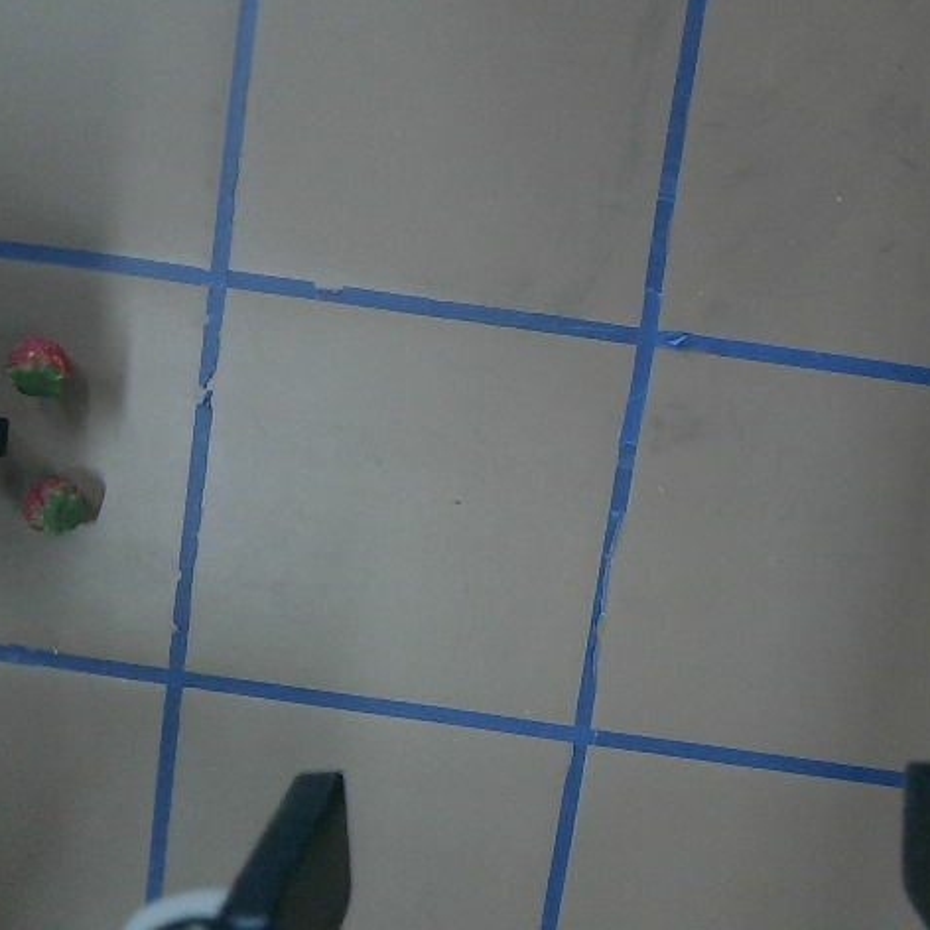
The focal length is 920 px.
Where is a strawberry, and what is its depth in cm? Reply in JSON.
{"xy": [38, 367], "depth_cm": 49.9}
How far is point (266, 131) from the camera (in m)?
0.51
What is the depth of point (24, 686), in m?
0.55
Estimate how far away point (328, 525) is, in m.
0.53
